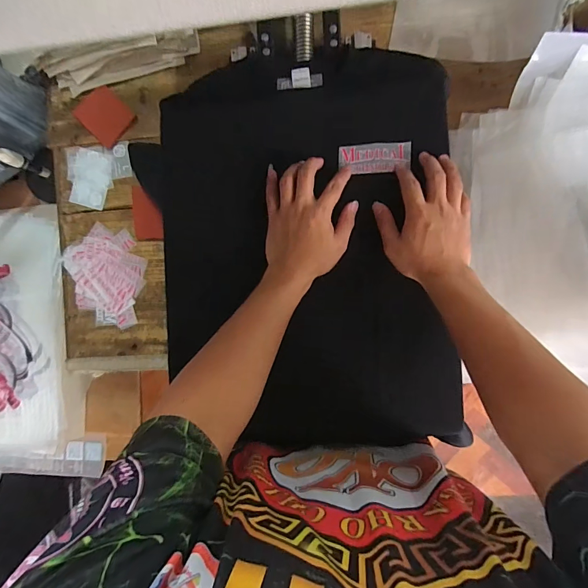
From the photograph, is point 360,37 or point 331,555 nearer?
point 331,555

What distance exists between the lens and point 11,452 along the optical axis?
76.7 cm

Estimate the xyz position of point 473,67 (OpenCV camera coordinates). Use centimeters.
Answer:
(29.1, -36.7, 58.5)

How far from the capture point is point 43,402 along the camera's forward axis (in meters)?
0.76

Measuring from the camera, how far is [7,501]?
0.77 metres

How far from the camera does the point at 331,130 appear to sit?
1.870 ft

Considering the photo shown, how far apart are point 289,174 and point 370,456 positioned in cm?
35.8

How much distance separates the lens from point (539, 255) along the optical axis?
0.52 meters

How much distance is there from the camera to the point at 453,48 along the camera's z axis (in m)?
0.60

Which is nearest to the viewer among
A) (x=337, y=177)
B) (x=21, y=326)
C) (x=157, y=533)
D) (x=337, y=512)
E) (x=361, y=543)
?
(x=157, y=533)

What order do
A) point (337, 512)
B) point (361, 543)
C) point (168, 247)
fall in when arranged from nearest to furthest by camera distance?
point (361, 543)
point (337, 512)
point (168, 247)

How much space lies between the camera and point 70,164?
65.9 cm

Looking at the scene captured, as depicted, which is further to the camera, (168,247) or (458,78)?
(458,78)

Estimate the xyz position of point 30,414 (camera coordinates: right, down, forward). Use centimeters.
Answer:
(-56.0, 25.6, 76.8)

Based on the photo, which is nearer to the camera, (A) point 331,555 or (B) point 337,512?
(A) point 331,555

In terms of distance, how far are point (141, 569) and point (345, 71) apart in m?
0.61

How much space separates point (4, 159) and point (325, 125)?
0.58m

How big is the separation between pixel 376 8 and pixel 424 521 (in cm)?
74.8

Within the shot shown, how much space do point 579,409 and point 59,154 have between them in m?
0.84

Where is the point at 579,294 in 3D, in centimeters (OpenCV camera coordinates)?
(40.1, 0.1, 50.6)

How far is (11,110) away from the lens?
2.137 feet

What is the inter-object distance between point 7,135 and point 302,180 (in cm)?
62.1

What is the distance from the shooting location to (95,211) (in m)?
0.65
